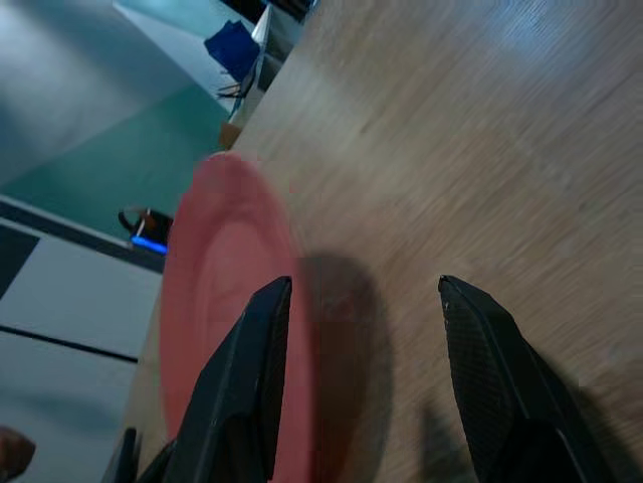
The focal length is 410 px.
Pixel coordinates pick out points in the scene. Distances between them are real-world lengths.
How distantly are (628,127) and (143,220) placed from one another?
66.8 centimetres

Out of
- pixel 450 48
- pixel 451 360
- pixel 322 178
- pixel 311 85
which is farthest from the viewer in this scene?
pixel 311 85

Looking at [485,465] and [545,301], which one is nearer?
[485,465]

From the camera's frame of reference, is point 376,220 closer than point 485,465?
No

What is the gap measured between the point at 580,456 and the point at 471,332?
0.03m

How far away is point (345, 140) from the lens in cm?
26.2

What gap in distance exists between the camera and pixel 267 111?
52.3cm

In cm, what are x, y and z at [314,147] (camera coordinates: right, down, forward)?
(-0.5, -6.8, 30.6)

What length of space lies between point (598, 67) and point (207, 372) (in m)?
0.14

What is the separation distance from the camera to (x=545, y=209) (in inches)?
4.69

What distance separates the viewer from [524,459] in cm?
6.9

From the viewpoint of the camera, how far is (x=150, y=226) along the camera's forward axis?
0.66 m

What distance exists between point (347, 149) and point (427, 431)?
174mm

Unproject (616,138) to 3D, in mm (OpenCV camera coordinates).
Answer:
(80, -27, 110)

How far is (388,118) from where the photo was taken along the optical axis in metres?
0.23

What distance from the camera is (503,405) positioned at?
0.07 meters

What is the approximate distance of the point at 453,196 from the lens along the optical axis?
0.508 ft

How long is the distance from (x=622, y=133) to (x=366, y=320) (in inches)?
4.24

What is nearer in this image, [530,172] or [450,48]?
[530,172]

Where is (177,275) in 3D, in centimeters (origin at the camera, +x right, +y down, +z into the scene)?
(-10.8, 2.8, 30.6)

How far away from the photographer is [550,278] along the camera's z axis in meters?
0.11

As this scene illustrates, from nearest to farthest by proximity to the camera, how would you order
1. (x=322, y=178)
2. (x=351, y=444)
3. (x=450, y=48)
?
1. (x=351, y=444)
2. (x=450, y=48)
3. (x=322, y=178)

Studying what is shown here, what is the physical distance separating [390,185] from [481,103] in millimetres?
54
